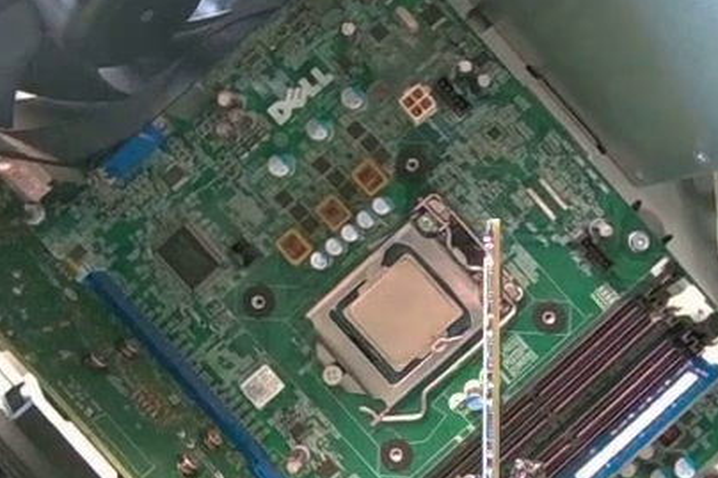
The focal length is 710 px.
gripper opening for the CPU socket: 56 mm
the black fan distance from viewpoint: 146 mm
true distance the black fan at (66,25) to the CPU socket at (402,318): 144 mm
